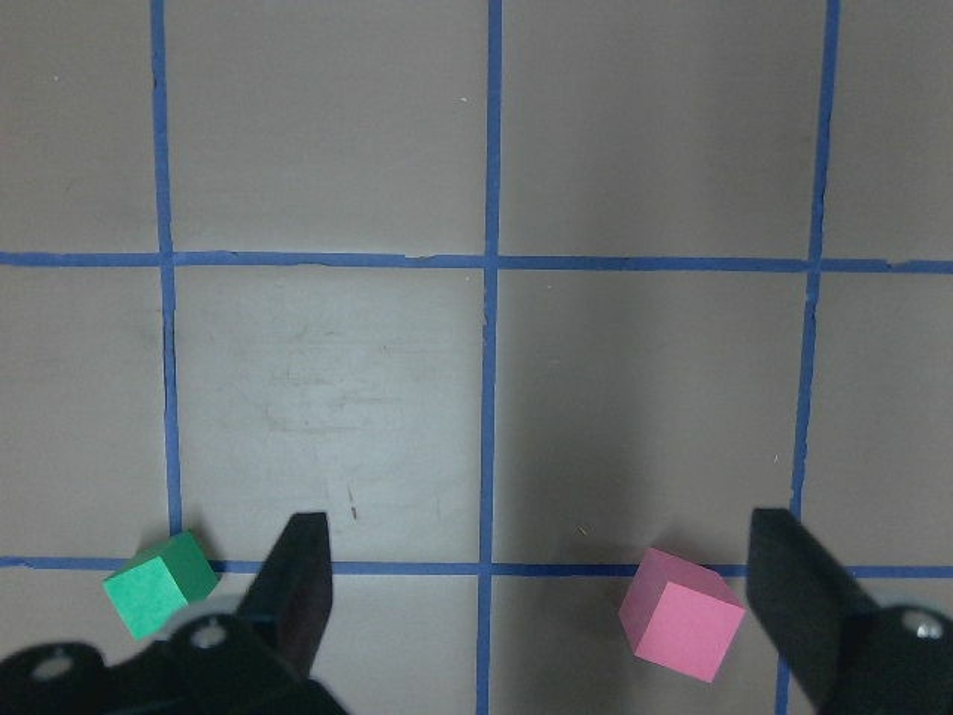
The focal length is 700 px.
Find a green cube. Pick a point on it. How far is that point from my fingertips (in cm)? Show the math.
Where the fingertips would meet: at (538, 524), depth ≈ 15.9 cm
Green cube: at (170, 574), depth ≈ 48.3 cm
Ahead = object depth - fingertip depth = 48.3 - 15.9 = 32.4 cm
Right of the fingertips ≈ -23.2 cm
Down from the fingertips ≈ 11.4 cm
Straight-line distance = sqrt(ahead^2 + right^2 + down^2) = sqrt(32.4^2 + (-23.2)^2 + 11.4^2) = 41.4 cm
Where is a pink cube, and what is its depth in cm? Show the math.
Location: (679, 611)
Edge pixels: (627, 593), (732, 637)
Size in pixels = sqrt((732 - 627)^2 + (637 - 593)^2) = 114 px
True size ≈ 8.0 cm
Distance from the camera = focal length * true size / size in pixels = 700 * 8.0 / 114 = 49.1 cm
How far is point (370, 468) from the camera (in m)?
0.53
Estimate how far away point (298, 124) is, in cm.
49.7
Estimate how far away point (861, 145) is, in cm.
50.2
